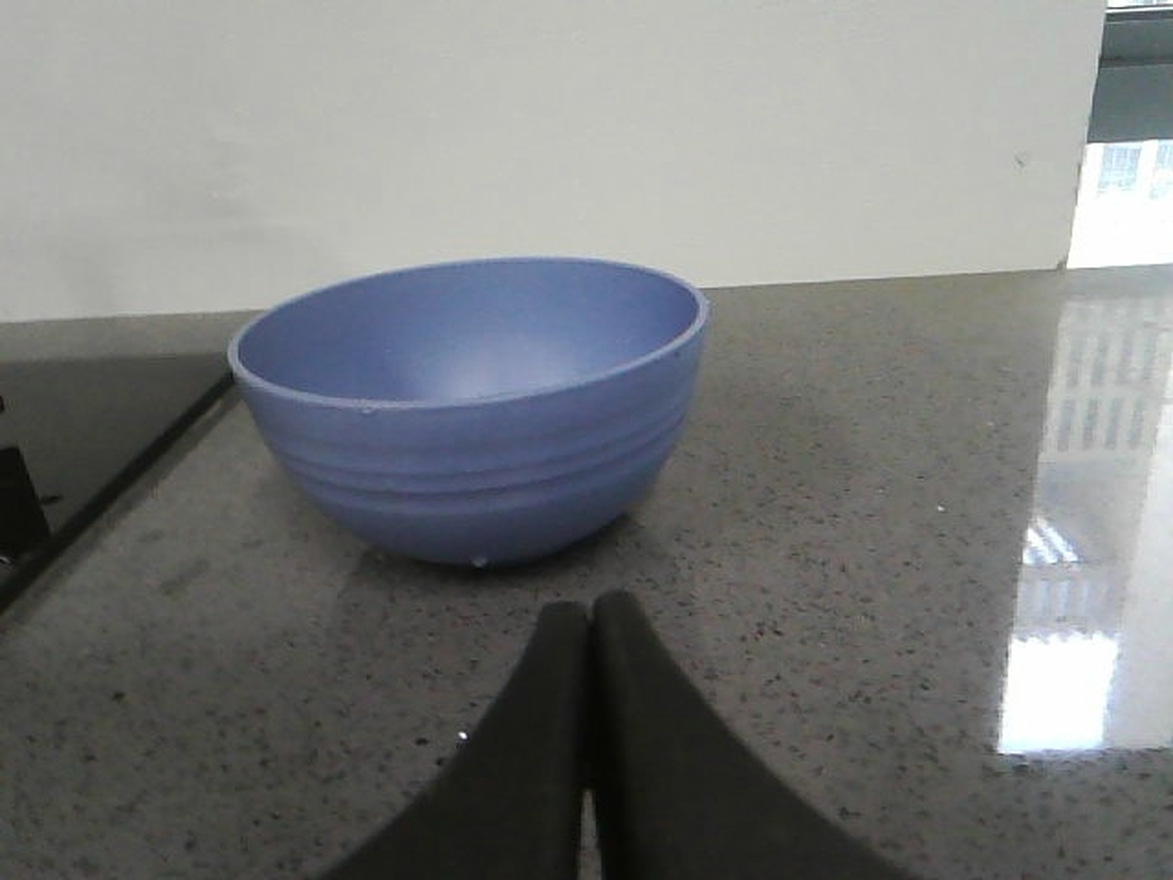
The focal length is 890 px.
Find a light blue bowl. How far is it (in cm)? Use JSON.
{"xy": [479, 411], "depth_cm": 22.0}
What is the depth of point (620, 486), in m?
0.256
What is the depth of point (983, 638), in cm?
24.3
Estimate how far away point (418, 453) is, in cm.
22.7
